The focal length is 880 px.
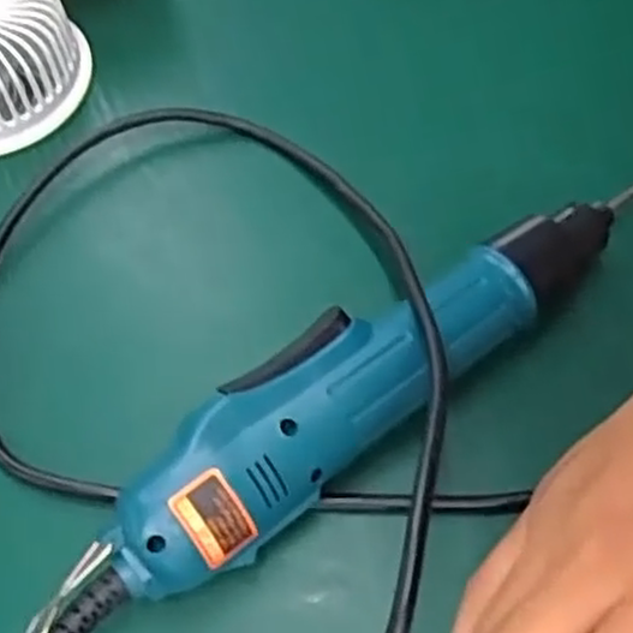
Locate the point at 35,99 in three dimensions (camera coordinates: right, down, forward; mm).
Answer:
(-119, -92, 363)

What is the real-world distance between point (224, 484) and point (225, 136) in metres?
0.169

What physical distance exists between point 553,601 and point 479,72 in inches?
11.97

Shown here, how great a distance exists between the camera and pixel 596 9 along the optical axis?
0.456 metres

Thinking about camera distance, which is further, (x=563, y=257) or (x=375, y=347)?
(x=563, y=257)

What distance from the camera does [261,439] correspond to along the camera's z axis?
0.877 feet

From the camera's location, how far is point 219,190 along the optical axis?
372 mm

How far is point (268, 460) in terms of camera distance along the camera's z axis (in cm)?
26.6

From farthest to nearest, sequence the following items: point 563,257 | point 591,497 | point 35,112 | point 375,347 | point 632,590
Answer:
point 35,112
point 563,257
point 375,347
point 591,497
point 632,590

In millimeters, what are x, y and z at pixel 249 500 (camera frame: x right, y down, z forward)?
(-20, 55, 266)

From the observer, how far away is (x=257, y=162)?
0.370 m

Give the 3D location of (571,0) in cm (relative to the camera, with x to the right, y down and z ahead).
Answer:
(13.0, -16.2, 45.5)

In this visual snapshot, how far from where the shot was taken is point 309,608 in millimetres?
287

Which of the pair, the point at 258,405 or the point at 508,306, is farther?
the point at 508,306

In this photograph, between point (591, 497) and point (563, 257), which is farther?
point (563, 257)

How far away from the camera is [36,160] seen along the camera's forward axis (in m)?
0.366

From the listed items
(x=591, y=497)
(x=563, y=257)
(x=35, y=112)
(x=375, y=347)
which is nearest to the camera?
(x=591, y=497)

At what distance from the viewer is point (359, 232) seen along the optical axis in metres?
0.358

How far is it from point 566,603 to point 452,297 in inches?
4.12

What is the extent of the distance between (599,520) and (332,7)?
299 mm

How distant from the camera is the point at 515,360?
333 millimetres

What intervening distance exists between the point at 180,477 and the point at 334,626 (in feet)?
0.238

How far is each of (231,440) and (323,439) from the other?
2.9 cm
